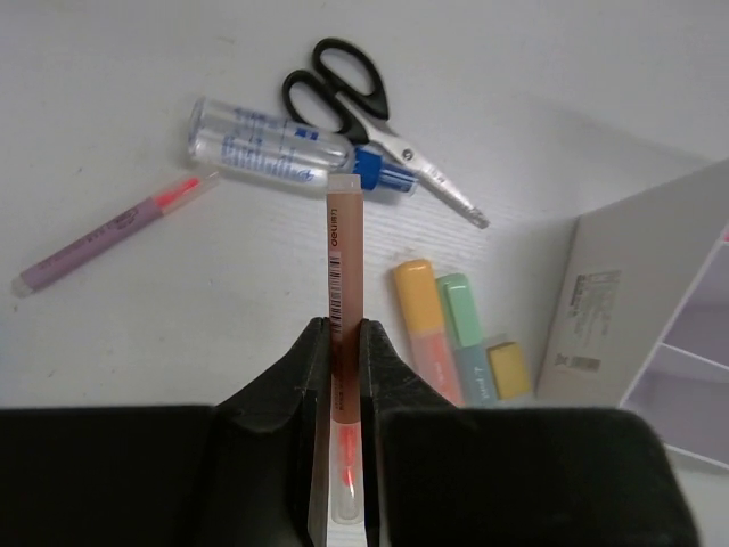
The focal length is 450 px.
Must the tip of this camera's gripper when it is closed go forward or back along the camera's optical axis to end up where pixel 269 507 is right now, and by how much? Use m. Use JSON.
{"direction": "back", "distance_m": 0.093}

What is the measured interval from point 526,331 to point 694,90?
0.818ft

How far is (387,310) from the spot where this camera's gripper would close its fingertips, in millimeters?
131

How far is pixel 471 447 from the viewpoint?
0.033 metres

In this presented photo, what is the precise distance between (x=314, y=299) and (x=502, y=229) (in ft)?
0.447

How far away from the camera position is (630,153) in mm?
335

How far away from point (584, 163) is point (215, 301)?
0.273 m

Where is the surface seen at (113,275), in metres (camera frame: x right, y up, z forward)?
(-0.139, 0.003, 0.242)

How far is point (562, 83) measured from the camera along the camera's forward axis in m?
0.325

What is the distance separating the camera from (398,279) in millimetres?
269

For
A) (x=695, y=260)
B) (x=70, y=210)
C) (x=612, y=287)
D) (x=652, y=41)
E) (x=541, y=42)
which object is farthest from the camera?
(x=652, y=41)

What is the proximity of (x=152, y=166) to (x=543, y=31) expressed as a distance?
28.9 centimetres

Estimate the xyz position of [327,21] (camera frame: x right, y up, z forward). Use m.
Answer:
(-0.026, 0.167, 0.285)

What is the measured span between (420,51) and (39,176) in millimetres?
243

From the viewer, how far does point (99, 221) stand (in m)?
0.243

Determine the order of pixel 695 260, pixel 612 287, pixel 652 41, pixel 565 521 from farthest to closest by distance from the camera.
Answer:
pixel 652 41 → pixel 612 287 → pixel 695 260 → pixel 565 521

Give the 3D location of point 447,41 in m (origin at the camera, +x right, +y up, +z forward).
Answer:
(0.055, 0.165, 0.306)

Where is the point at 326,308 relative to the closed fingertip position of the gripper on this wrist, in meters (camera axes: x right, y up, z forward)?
(-0.019, -0.001, 0.120)

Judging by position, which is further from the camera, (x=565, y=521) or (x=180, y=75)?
(x=180, y=75)

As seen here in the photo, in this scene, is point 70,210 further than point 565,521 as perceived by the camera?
Yes

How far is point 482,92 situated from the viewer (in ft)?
1.012

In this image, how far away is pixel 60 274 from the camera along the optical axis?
9.17 inches

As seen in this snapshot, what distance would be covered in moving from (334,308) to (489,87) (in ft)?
0.792

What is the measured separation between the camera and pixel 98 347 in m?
0.238

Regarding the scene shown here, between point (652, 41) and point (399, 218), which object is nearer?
point (399, 218)

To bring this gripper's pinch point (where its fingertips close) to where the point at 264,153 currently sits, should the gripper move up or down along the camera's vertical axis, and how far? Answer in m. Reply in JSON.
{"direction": "up", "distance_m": 0.086}

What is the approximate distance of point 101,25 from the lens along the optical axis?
252 millimetres
